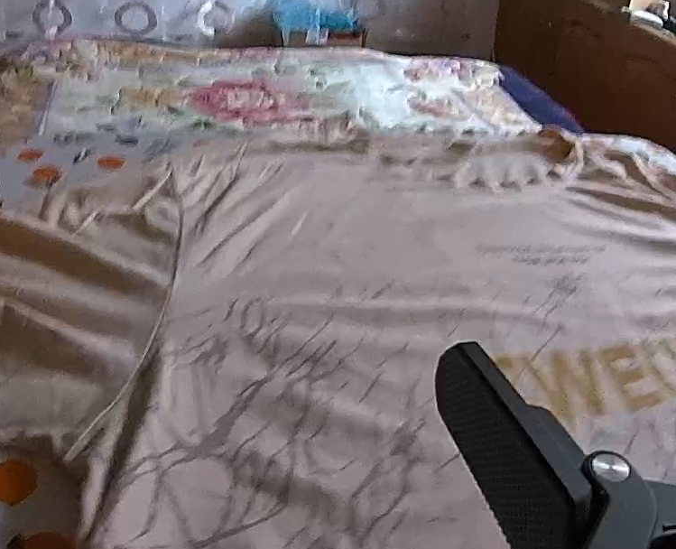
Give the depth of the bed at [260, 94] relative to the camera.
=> About 115.8 centimeters.
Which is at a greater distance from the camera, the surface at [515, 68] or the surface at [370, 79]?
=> The surface at [515, 68].
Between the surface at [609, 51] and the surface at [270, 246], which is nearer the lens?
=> The surface at [270, 246].
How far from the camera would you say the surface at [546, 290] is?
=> About 31.2 centimeters.
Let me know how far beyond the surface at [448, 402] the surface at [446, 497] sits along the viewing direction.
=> About 9.5 centimeters.
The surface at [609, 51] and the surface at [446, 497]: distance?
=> About 184.3 centimeters.
